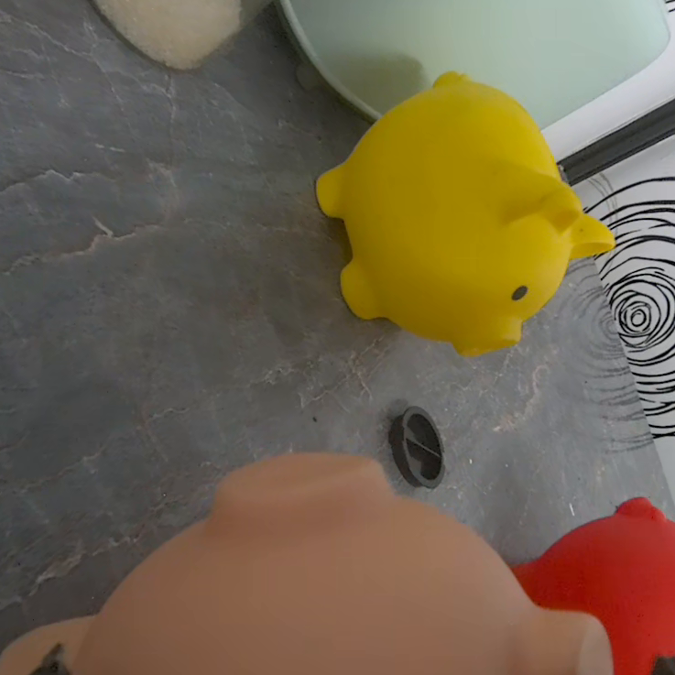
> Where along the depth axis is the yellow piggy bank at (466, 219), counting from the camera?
Roughly 254 millimeters.
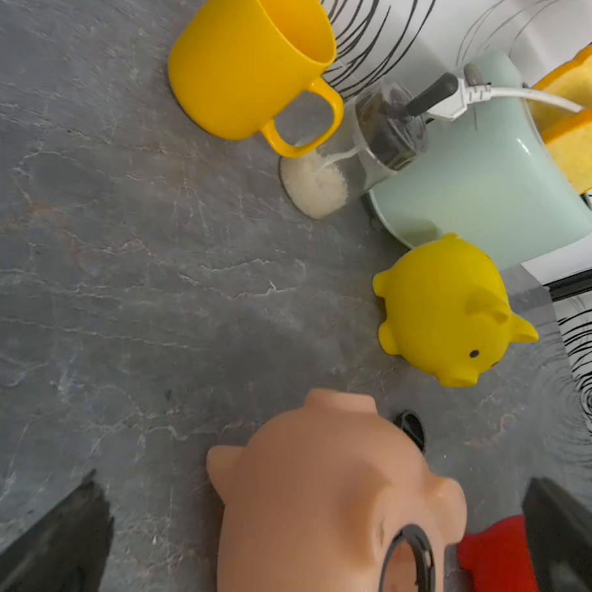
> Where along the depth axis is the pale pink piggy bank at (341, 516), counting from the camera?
Roughly 165 millimeters.
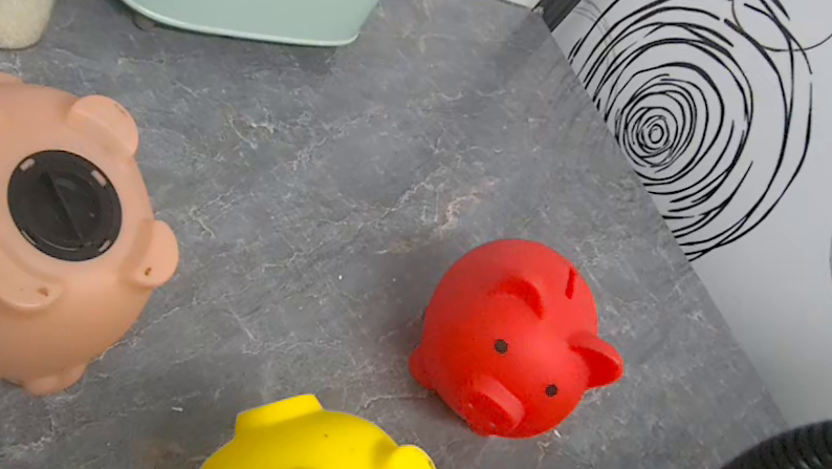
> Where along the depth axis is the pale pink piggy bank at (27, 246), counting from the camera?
Roughly 256 millimeters.
